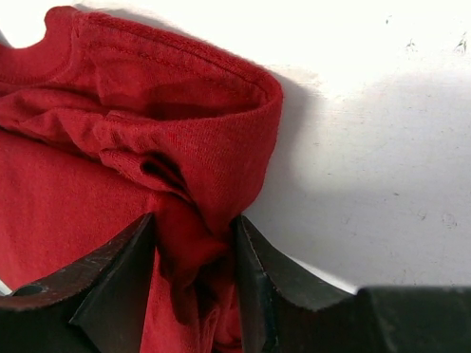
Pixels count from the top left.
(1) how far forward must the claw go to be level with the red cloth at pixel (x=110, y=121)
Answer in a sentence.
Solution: Along the tool axis, the red cloth at pixel (x=110, y=121) sits beyond the tool tip by 2.1 centimetres.
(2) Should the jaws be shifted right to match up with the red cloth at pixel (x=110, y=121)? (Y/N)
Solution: N
